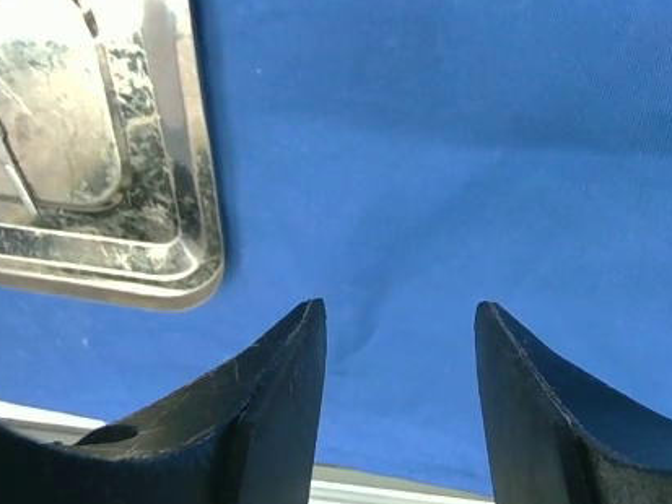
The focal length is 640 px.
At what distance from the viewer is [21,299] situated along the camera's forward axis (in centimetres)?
29.0

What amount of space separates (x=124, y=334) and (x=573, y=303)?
0.188m

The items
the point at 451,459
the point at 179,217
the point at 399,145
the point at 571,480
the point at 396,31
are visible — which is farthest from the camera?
the point at 451,459

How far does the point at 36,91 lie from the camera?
8.70 inches

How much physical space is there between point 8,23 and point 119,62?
36mm

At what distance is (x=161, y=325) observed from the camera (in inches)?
10.93

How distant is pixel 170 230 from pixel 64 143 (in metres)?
0.046

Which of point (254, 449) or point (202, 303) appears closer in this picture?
point (254, 449)

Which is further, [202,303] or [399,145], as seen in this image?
[202,303]

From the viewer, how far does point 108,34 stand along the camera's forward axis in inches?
7.95

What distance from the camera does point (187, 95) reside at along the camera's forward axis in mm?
203

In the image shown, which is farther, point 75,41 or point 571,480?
point 75,41

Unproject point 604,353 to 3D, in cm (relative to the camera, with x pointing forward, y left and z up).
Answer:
(23.1, -10.0, -3.8)

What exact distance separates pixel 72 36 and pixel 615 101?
0.165m

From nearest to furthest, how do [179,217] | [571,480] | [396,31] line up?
1. [571,480]
2. [396,31]
3. [179,217]

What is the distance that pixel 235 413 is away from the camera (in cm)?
8.4

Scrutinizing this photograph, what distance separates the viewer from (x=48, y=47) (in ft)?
0.688

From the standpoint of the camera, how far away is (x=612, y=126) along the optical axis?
177mm

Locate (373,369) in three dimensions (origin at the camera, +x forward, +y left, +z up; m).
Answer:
(0.264, -0.016, -0.048)

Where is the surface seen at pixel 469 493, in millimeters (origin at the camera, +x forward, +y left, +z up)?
(312, -66, -119)

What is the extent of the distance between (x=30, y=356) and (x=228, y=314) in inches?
4.50

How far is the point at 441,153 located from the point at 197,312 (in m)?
0.125

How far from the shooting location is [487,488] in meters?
0.286
